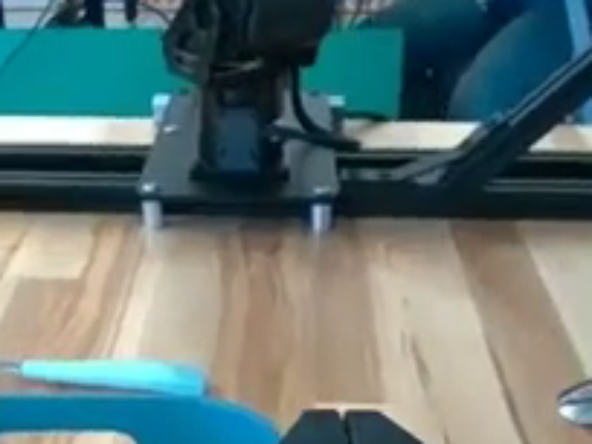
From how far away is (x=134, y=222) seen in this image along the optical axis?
598mm

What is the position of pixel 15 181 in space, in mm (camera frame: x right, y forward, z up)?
(-183, 611, 26)

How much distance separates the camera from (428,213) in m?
0.610

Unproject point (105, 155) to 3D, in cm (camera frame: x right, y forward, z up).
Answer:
(-13.3, 65.5, 4.6)

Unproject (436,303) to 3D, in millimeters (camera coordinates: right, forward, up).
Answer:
(76, 513, -45)

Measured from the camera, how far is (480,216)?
2.007 feet

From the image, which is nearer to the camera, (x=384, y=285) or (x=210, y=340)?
(x=210, y=340)

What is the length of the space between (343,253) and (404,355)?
4.41 inches

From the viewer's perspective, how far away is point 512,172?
0.639m

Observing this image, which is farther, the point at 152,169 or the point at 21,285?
the point at 152,169

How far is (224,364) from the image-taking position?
45.6cm

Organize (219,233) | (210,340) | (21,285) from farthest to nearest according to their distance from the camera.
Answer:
(219,233), (21,285), (210,340)

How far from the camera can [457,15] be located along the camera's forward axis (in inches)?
71.51

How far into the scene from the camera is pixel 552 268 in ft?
1.820

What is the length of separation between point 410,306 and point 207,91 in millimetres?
192

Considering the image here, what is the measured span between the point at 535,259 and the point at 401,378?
0.155 meters

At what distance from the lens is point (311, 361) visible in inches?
18.10

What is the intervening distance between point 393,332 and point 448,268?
8.1cm

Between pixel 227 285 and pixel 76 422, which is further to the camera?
pixel 227 285

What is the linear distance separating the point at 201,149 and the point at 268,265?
104 mm

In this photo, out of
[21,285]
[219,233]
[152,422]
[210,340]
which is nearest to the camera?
[152,422]

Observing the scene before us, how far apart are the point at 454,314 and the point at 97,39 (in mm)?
1153

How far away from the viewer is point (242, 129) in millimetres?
596
